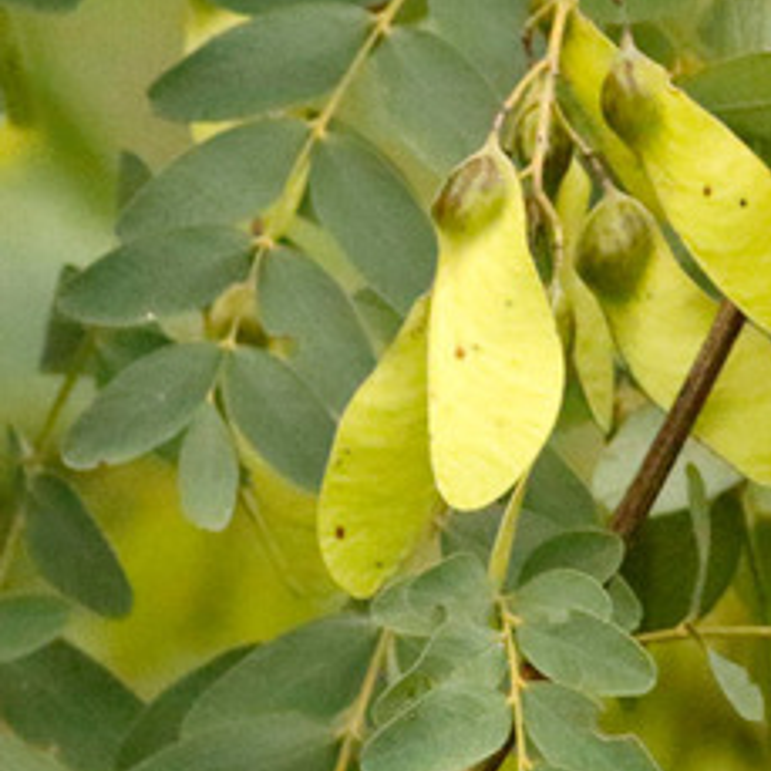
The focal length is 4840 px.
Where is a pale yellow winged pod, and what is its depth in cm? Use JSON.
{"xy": [486, 338], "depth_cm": 79.4}
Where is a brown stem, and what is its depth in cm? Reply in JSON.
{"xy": [722, 334], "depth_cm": 82.8}
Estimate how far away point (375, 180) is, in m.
0.967
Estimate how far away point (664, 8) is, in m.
0.989
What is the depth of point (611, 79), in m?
0.824
